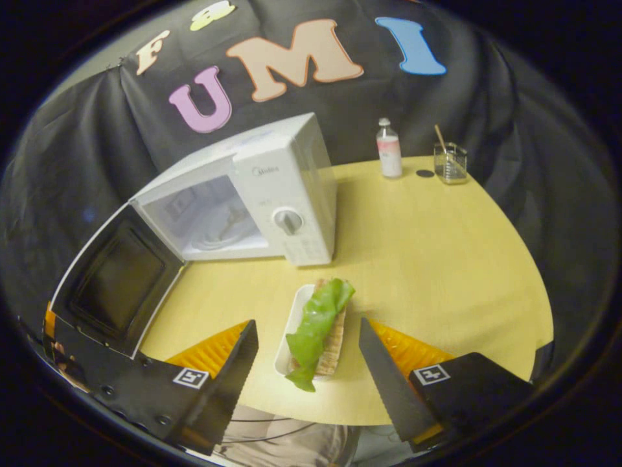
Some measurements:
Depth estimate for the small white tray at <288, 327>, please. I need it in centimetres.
26.2

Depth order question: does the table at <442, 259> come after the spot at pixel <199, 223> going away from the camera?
No.

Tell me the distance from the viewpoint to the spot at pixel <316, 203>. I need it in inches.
11.9

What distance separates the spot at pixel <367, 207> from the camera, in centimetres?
48.8

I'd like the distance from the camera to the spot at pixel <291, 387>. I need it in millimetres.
211

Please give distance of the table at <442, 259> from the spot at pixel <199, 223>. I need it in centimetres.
61.6

